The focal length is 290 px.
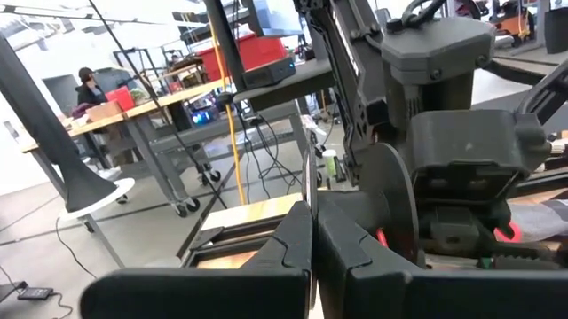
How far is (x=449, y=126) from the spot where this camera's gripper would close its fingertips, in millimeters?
89

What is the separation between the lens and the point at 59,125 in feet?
4.73

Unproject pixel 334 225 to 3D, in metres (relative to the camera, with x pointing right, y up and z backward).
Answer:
(0.013, -0.017, -0.079)

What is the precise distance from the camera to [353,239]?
7.0 centimetres

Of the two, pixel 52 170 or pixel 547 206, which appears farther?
pixel 52 170

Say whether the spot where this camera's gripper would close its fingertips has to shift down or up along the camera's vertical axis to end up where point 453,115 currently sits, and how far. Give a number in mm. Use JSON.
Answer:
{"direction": "up", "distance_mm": 43}

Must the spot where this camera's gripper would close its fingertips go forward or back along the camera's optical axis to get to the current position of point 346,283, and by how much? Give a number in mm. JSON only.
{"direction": "back", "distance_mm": 47}

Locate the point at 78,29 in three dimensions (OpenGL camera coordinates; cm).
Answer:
(-329.7, 210.9, -450.8)

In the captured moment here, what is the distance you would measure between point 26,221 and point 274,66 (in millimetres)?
4366

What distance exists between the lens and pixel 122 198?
11.381ft

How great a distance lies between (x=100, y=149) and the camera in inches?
121.01

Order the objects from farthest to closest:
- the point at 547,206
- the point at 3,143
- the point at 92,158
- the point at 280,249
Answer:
the point at 3,143 > the point at 92,158 > the point at 547,206 > the point at 280,249

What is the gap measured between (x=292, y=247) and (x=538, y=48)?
4789 millimetres

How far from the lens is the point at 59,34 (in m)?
4.41

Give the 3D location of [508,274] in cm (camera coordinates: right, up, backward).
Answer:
(2.7, -1.4, -3.5)

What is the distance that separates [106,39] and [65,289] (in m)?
4.21

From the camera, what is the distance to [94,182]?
60.69 inches

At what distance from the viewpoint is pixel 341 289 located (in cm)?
6.7

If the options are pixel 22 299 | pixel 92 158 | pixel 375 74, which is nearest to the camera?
pixel 375 74

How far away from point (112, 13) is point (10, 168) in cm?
291.4

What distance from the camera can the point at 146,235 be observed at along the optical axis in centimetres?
241.0

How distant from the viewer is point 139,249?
2.23m

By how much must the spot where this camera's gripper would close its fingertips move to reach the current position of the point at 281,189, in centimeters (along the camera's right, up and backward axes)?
(-4.6, -19.6, -219.7)

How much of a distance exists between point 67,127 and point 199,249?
8.057 ft

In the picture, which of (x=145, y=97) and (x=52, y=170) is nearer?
(x=145, y=97)

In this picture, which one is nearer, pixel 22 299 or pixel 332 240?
pixel 332 240

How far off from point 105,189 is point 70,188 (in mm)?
157
